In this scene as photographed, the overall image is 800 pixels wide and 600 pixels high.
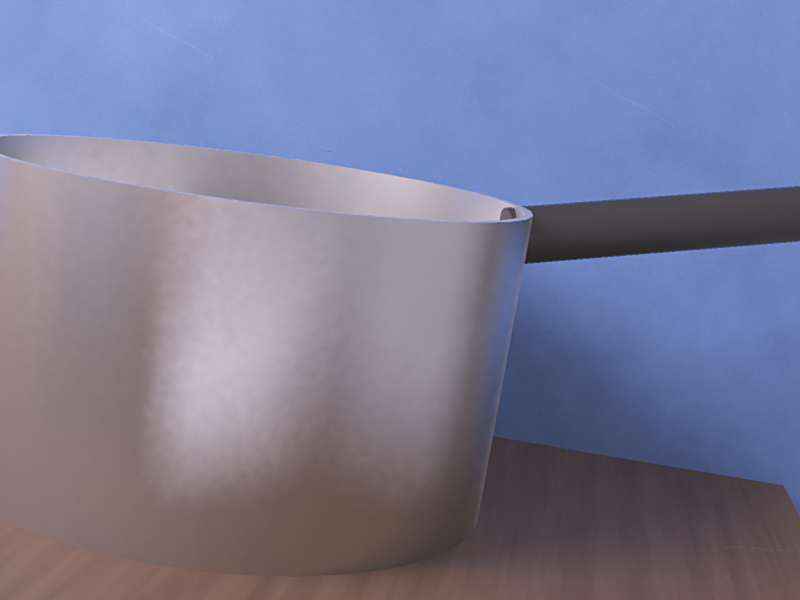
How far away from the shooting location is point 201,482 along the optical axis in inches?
16.77

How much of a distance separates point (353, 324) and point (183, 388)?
5.5 cm

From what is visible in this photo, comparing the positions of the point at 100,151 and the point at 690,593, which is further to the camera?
the point at 100,151

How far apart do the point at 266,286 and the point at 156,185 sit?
192 millimetres

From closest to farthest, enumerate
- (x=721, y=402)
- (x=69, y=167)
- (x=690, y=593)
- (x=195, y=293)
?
(x=195, y=293) < (x=690, y=593) < (x=69, y=167) < (x=721, y=402)

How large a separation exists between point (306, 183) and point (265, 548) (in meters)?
0.21

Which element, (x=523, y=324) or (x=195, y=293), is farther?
(x=523, y=324)

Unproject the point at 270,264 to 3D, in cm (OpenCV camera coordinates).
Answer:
(-3.8, -1.0, 41.5)

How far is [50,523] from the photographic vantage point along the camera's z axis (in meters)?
0.44

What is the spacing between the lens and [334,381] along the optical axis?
0.43m

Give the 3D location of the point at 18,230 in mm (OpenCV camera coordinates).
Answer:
(-119, -22, 437)

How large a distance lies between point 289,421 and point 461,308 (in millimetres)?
68

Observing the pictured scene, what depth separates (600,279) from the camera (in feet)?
2.07

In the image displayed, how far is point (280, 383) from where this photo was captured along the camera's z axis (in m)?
0.42

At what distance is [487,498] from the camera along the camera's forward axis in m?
0.55

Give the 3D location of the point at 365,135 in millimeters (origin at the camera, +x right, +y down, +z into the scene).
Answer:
(-16, -74, 635)

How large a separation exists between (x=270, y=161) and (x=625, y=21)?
16.6 cm

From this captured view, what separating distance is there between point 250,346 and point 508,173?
0.788 ft

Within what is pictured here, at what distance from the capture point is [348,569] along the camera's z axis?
0.45 metres

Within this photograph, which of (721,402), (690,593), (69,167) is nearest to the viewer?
(690,593)

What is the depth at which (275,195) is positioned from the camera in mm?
606

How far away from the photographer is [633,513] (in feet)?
1.83

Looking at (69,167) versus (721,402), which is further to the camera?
(721,402)
